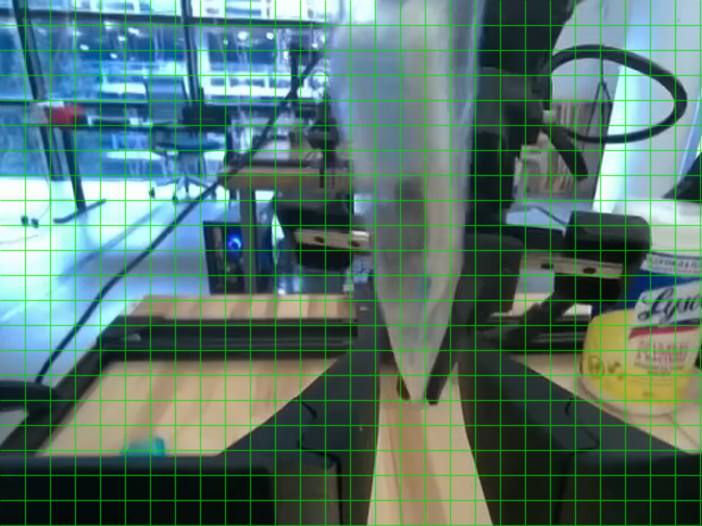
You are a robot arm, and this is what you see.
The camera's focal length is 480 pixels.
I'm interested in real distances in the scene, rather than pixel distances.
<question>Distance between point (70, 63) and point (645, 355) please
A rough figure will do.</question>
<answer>499 cm</answer>
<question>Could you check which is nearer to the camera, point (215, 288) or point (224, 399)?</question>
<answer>point (224, 399)</answer>
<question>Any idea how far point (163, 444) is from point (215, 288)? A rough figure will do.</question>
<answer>215 cm</answer>
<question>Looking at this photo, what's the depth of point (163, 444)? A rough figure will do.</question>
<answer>43 cm</answer>
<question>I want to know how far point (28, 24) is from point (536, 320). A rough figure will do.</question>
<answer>505 cm</answer>
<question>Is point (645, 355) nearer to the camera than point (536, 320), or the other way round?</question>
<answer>point (645, 355)</answer>
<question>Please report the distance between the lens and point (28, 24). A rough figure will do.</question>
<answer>412 cm</answer>
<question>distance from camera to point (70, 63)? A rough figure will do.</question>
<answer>423 cm</answer>
